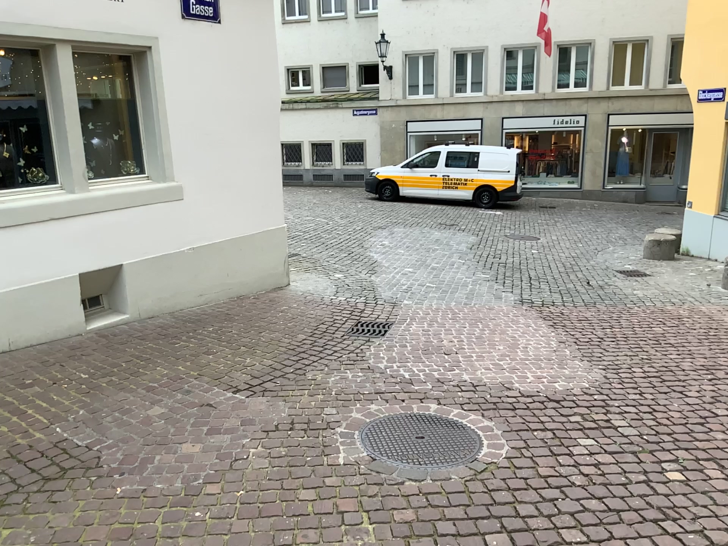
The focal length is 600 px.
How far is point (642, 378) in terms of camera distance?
4.50 metres

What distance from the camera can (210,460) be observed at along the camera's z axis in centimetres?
320

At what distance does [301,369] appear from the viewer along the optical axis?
4590mm

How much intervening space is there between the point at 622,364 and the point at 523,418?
149 centimetres

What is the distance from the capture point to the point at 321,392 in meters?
4.16

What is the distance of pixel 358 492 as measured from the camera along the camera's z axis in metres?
2.91

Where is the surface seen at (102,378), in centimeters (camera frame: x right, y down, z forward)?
(-184, 76, 436)

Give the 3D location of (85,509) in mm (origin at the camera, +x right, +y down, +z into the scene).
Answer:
(-1234, 1067, 2736)

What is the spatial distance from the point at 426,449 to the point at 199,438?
130cm

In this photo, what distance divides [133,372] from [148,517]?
198 cm

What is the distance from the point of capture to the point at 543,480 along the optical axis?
3.02 metres

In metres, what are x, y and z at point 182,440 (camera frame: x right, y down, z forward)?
(-1.00, 0.95, 3.43)

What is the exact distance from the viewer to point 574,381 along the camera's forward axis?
445 cm

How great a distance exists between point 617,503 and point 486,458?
0.68 metres

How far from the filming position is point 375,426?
3.65 meters

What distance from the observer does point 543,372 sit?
4621 millimetres
